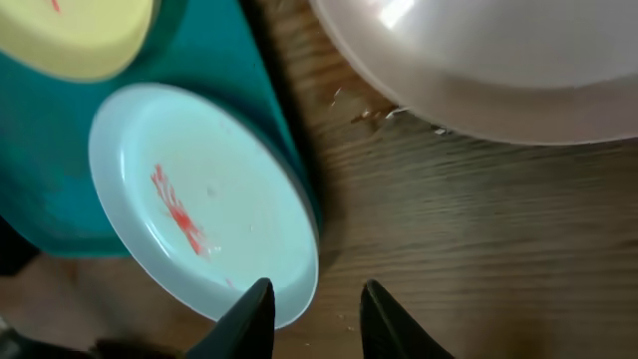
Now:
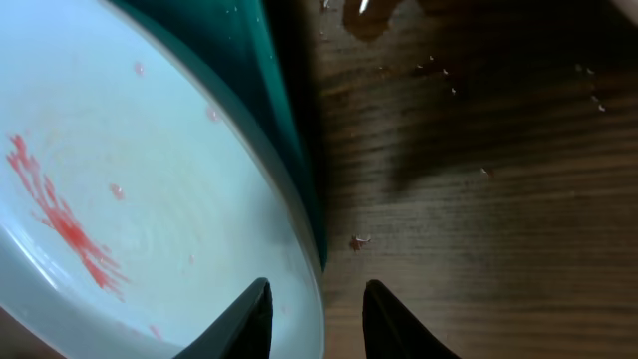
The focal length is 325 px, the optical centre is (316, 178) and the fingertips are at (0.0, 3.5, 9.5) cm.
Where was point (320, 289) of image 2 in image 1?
[318, 252]
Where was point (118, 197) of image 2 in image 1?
[211, 195]
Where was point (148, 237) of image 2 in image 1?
[227, 217]
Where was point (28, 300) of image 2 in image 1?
[155, 263]
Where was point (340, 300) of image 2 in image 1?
[339, 261]
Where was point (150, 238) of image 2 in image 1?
[227, 218]
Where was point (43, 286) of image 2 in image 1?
[162, 256]
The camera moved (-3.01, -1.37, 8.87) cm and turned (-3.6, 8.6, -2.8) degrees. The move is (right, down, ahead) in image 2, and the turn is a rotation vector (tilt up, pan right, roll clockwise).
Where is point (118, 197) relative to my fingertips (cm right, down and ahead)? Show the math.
Same point in image 1: (211, 195)
Lens distortion: small
Corrected for the turn = (211, 195) rotated by (3.6, -8.6, 2.8) degrees = (154, 168)
Parallax in x = 154 - 118 = 36 px
Pixels from centre = 154 - 316 = -162 px
Depth = (focal length * move right - pixels from centre * move ahead) / parallax = (325 * (-3.01) - (-162) * 8.87) / 36 = (-978.25 - (-1436.94)) / 36 = 458.69 / 36 = 12.7 cm
Right of the camera = (x - centre x) * depth / focal length = (118 - 316) * 12.7 / 325 = -7.7 cm
Down from the camera = (y - centre y) * depth / focal length = (197 - 178) * 12.7 / 325 = 0.7 cm
Offset = (right, down, depth) - fingertips = (-7.7, 0.7, 12.7) - (0.0, 3.5, 9.5) = (-7.7, -2.8, 3.2) cm
Between the fingers? no
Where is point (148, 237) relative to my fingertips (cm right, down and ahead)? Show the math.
Same point in image 1: (227, 217)
Lens distortion: small
Corrected for the turn = (227, 217) rotated by (3.6, -8.6, 2.8) degrees = (171, 192)
Parallax in y = 192 - 237 = -45 px
Pixels from centre = 192 - 178 = 14 px
Depth = (focal length * move down - pixels from centre * move ahead) / parallax = (325 * (-1.37) - 14 * 8.87) / (-45) = (-445.25 - 124.18) / (-45) = -569.43 / (-45) = 12.7 cm
Right of the camera = (x - centre x) * depth / focal length = (148 - 316) * 12.7 / 325 = -6.6 cm
Down from the camera = (y - centre y) * depth / focal length = (237 - 178) * 12.7 / 325 = 2.3 cm
Offset = (right, down, depth) - fingertips = (-6.6, 2.3, 12.7) - (0.0, 3.5, 9.5) = (-6.6, -1.2, 3.2) cm
Between the fingers? no
